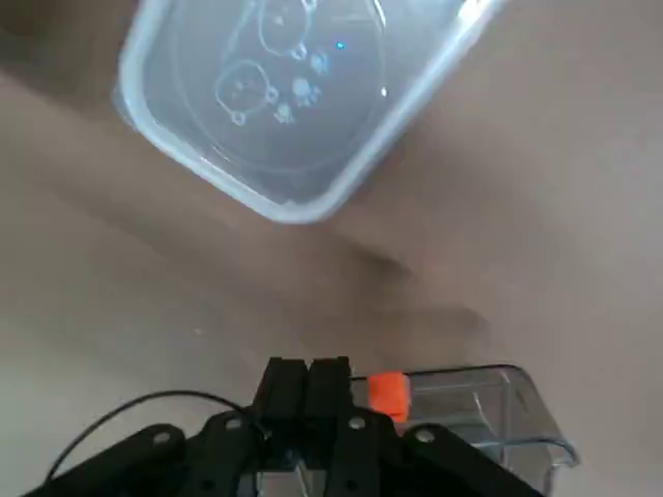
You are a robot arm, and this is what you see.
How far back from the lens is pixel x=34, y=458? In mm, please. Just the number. 318
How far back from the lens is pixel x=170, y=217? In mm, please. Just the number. 209
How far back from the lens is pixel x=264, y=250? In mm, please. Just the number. 217
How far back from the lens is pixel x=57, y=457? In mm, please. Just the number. 318
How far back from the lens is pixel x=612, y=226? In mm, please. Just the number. 201
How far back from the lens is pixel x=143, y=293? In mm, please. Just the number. 234
